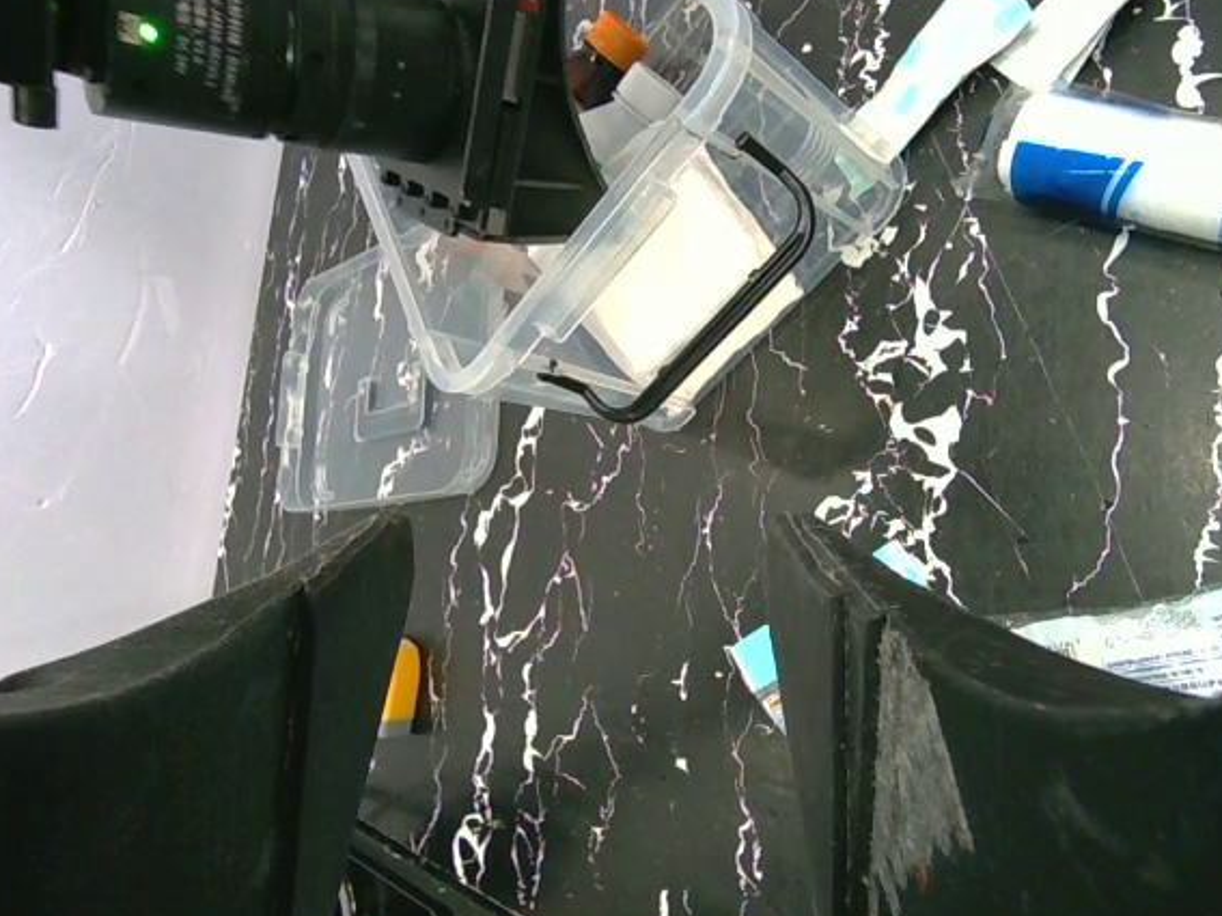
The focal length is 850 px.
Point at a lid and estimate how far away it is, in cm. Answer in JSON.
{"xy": [611, 35], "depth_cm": 40.8}
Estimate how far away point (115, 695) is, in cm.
6.7
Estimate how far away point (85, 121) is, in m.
0.66
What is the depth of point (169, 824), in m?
0.07
